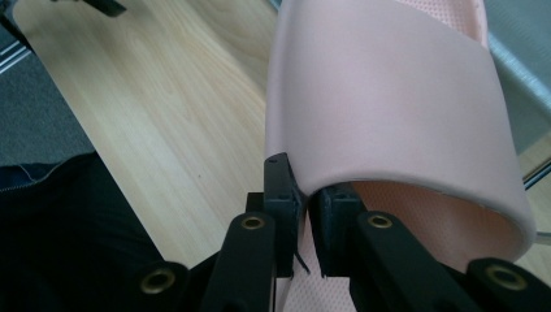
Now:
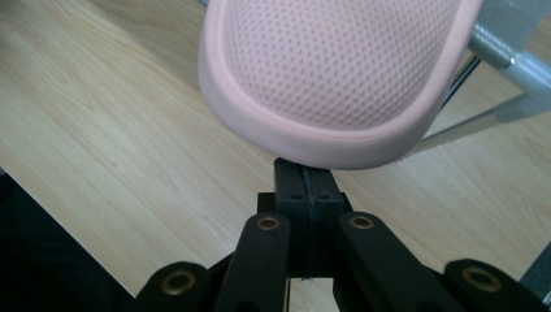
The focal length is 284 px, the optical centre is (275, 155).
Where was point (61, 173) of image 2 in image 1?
[150, 173]
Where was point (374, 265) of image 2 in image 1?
on the gripper
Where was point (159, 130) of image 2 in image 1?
[246, 155]
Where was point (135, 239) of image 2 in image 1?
[204, 249]
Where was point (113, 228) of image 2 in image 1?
[186, 234]
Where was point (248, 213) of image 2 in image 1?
hidden
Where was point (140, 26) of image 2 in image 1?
[249, 57]
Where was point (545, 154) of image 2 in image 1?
out of view
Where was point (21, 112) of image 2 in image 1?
[127, 110]
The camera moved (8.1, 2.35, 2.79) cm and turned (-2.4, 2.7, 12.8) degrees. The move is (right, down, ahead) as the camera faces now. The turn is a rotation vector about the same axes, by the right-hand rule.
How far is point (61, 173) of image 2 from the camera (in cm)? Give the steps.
Match in image 1: (150, 173)
Lens distortion: small
Corrected for the turn = (150, 173) rotated by (2.4, -2.7, -12.8) degrees = (140, 191)
Parallax in x = 140 - 61 = 79 px
Pixels from centre = 140 - 275 = -135 px
Depth = (focal length × move right - pixels from centre × move ahead) / parallax = (284 × 8.1 - (-135) × 2.79) / 79 = (2300.4 - (-376.65)) / 79 = 2677.05 / 79 = 33.9 cm
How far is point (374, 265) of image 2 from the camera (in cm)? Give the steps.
Match in image 1: it moves with the camera, so can't triangulate
Estimated depth ≈ 5.8 cm
